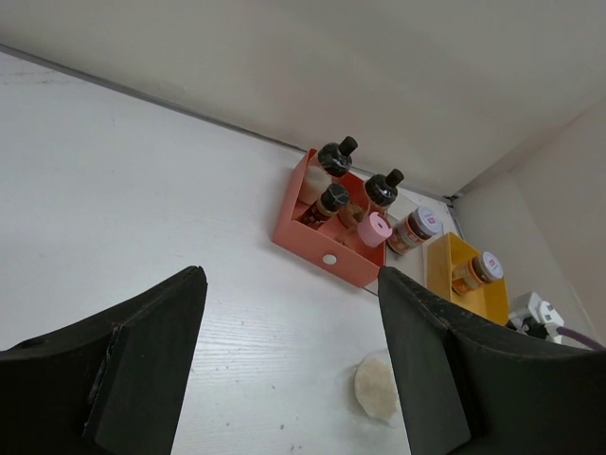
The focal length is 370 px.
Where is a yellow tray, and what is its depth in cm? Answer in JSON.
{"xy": [449, 251], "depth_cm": 76.0}
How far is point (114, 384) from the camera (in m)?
0.079
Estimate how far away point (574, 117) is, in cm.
82.3
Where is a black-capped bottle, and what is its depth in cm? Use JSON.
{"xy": [377, 193], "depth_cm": 64.0}
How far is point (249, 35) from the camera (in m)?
0.553
